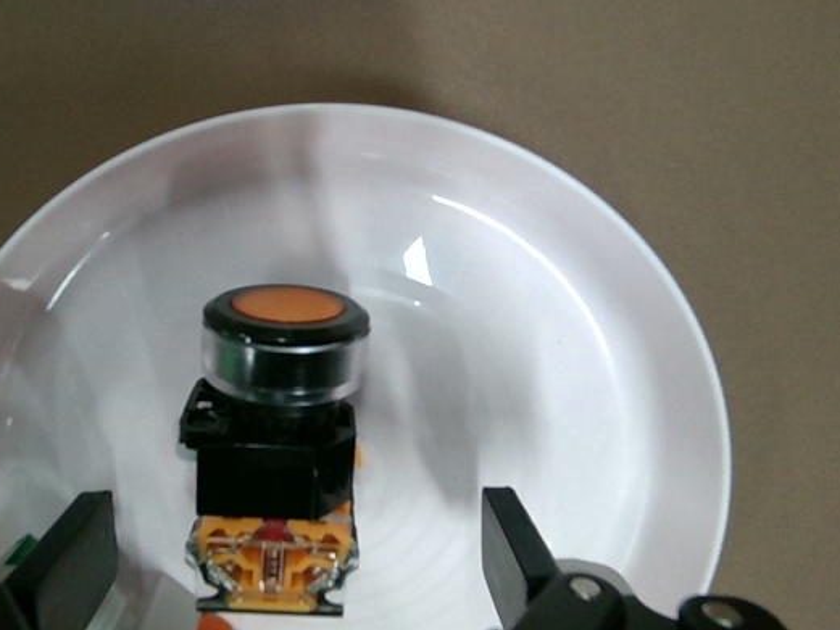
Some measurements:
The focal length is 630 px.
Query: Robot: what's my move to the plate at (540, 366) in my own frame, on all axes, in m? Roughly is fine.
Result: 0.06 metres to the right, 0.04 metres up and 0.01 metres back
